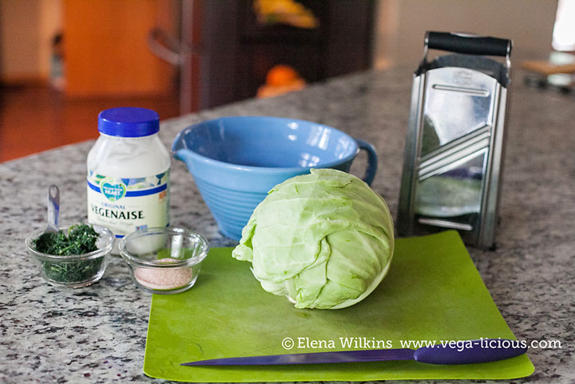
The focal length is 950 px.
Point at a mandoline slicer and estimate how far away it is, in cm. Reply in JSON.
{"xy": [456, 139], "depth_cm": 103.3}
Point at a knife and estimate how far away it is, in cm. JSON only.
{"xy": [382, 355], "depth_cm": 83.4}
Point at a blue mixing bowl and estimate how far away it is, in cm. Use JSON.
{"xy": [259, 161], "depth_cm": 112.3}
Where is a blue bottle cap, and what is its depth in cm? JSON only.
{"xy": [128, 122], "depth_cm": 94.9}
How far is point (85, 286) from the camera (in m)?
0.937
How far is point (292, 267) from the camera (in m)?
0.877
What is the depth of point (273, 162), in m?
1.122
